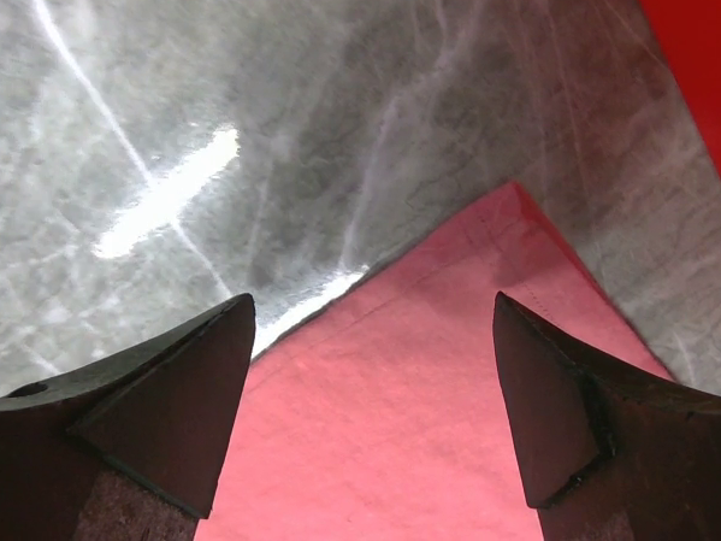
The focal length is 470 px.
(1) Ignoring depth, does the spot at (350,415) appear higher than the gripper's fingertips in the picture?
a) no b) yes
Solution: a
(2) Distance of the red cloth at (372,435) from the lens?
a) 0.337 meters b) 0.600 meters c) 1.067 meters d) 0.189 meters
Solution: d
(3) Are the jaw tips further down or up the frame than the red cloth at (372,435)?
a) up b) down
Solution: a
